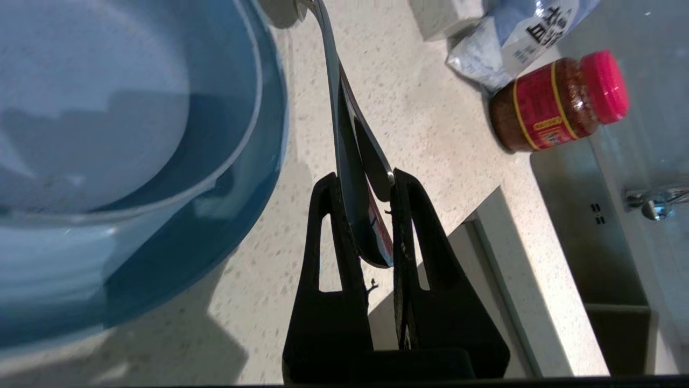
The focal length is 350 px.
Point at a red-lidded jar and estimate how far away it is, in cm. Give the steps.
Location: (551, 106)
Edges: (546, 65), (569, 140)
Span in pixels = √((569 - 546)² + (140 - 65)²) = 78 px
Real span ≈ 7.7 cm
Depth = focal length × real span / span in pixels = 350 × 7.7 / 78 = 34.6 cm
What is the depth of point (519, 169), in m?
0.393
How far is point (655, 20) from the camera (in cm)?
64.8
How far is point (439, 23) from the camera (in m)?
0.309
